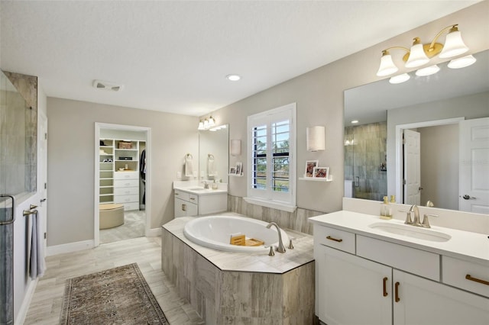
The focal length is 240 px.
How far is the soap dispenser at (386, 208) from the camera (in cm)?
197.4
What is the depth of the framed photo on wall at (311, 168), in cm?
261.9
